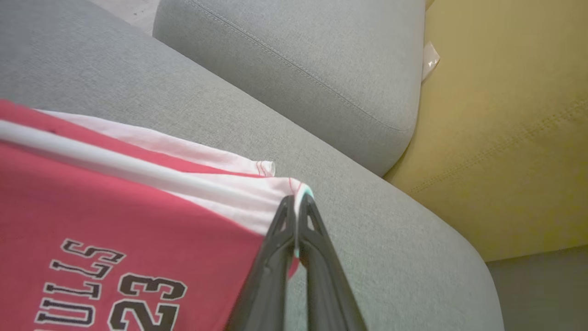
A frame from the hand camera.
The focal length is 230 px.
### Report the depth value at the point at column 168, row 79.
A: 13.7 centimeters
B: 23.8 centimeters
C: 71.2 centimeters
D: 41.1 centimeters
B: 23.8 centimeters

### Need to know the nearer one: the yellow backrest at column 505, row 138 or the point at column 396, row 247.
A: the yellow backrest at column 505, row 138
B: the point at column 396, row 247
B: the point at column 396, row 247

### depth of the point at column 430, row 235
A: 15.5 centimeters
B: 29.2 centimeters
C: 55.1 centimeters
B: 29.2 centimeters

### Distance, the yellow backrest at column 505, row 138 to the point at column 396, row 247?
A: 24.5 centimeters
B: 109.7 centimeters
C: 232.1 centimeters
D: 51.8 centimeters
A: 24.5 centimeters

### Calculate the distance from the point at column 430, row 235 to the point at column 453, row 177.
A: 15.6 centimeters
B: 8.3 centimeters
A: 15.6 centimeters

